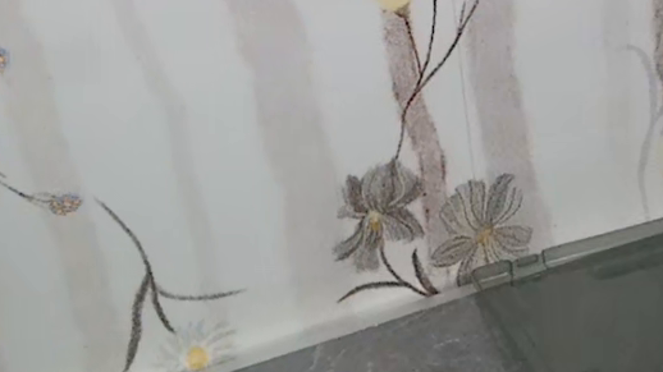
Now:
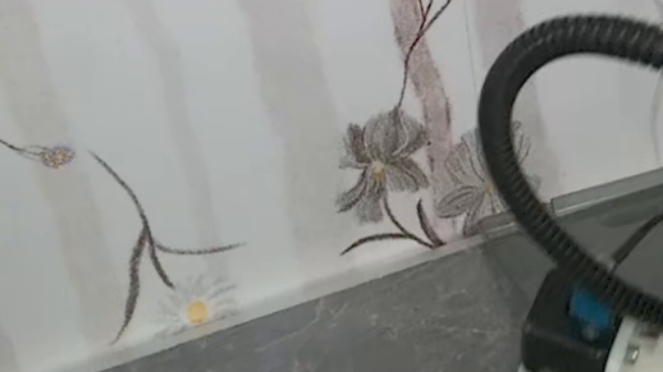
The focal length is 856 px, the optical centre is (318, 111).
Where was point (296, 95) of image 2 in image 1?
[297, 147]
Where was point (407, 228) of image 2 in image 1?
[402, 276]
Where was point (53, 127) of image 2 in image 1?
[62, 175]
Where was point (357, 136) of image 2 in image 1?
[355, 187]
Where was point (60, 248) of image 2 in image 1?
[65, 293]
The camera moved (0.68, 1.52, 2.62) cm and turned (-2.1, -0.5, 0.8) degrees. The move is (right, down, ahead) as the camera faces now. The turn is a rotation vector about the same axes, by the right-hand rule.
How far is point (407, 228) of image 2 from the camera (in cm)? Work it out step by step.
Same point in image 1: (402, 276)
Lens distortion: small, but non-square pixels can throw off triangulation
Depth by eye ≈ 79.3 cm
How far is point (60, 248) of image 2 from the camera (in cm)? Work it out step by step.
Same point in image 1: (65, 293)
Lens distortion: small, but non-square pixels can throw off triangulation
Depth by eye ≈ 71.2 cm
